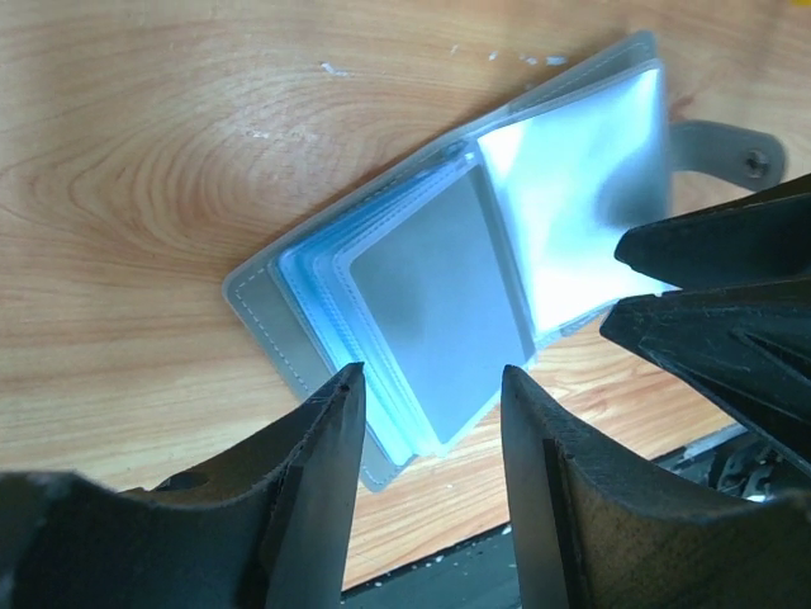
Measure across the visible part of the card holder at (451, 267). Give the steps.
Physical span: about 16.4 cm
Edge pixels: (297, 393), (667, 119)
Apparent span = sqrt((667 - 297)^2 + (393 - 119)^2) = 460 px
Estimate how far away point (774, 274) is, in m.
0.175
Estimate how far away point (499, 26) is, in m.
0.163
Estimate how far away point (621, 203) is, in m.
0.206
